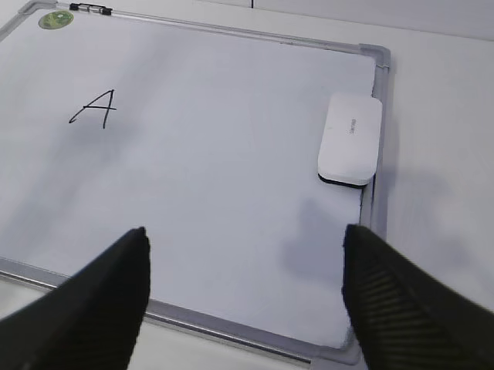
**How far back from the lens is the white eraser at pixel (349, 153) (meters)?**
around 0.413m

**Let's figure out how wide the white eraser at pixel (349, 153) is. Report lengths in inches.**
around 2.4in

